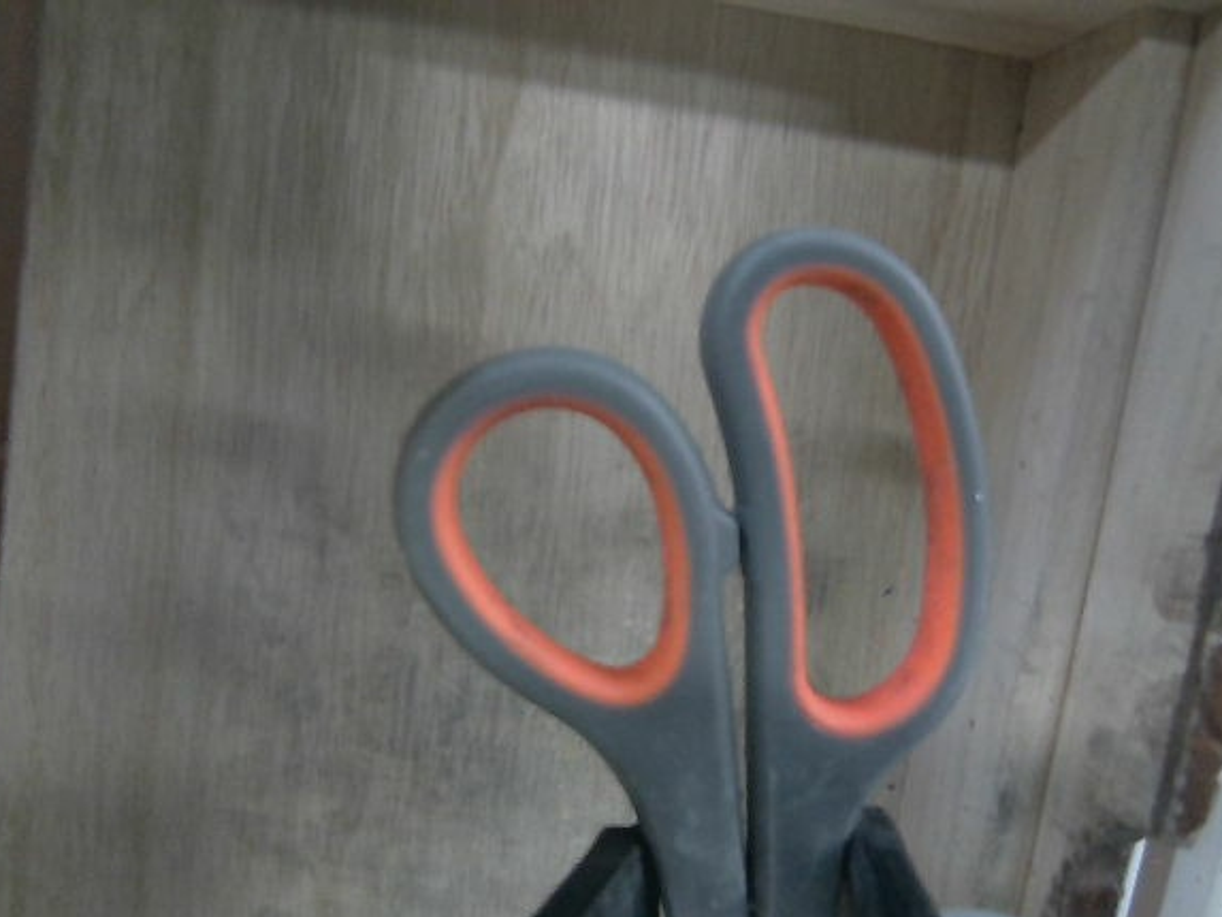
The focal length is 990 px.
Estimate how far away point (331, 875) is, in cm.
20.3
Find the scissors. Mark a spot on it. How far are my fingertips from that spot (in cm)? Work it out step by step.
Where the fingertips would meet: at (734, 871), depth ≈ 16.0 cm
Scissors: at (653, 715), depth ≈ 13.1 cm
Forward = object depth − fingertip depth = 13.1 − 16.0 = -2.9 cm
Right of the fingertips ≈ -1.3 cm
Down from the fingertips ≈ -3.1 cm
Total distance = √(forward² + right² + down²) = √((-2.9)² + (-1.3)² + (-3.1)²) = 4.4 cm
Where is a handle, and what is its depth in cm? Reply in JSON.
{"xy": [819, 747], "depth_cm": 13.5}
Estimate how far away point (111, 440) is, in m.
0.181
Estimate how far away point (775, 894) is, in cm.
13.6
